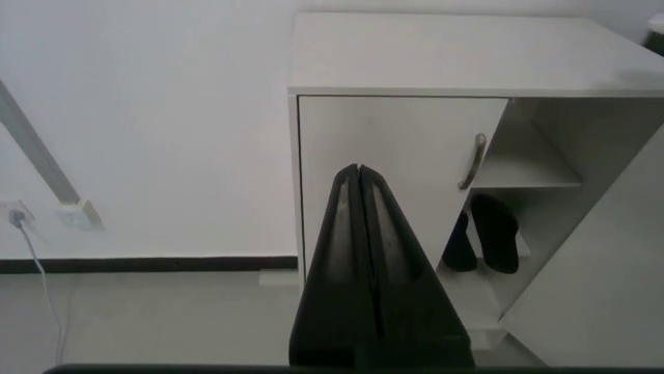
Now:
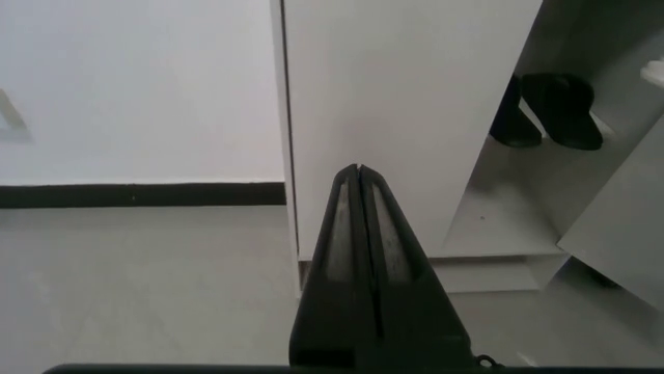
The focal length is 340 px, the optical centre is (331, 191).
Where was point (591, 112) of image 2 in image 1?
[518, 236]
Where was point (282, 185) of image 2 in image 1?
[295, 257]
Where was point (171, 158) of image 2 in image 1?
[209, 240]
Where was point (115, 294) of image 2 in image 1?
[170, 347]
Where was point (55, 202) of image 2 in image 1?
[115, 268]
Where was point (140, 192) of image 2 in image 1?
[183, 262]
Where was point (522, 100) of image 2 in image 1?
[469, 223]
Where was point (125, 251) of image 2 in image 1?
[173, 311]
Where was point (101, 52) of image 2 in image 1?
[164, 181]
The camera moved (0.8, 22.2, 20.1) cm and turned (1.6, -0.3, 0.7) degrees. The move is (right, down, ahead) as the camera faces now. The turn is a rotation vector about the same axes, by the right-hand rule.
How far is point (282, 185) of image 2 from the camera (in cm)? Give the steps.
Same point in image 1: (295, 257)
Lens distortion: small
Without the rotation = (295, 257) rotated by (-1.6, 0.3, -0.7) degrees = (297, 267)
Shift in y = 267 - 185 = 82 px
Pixels from centre = 267 - 191 = 76 px
Depth = (focal length · move down - pixels from centre · move ahead) / shift = (340 · 22.2 - 76 · 20.1) / 82 = (7548 - 1527.6) / 82 = 6020.4 / 82 = 73.4 cm
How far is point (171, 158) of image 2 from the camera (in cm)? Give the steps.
Same point in image 1: (209, 240)
Lens distortion: small
Without the rotation = (209, 240) rotated by (-1.6, 0.3, -0.7) degrees = (211, 251)
Shift in y = 251 - 158 = 93 px
Pixels from centre = 251 - 191 = 60 px
Depth = (focal length · move down - pixels from centre · move ahead) / shift = (340 · 22.2 - 60 · 20.1) / 93 = (7548 - 1206) / 93 = 6342 / 93 = 68.2 cm
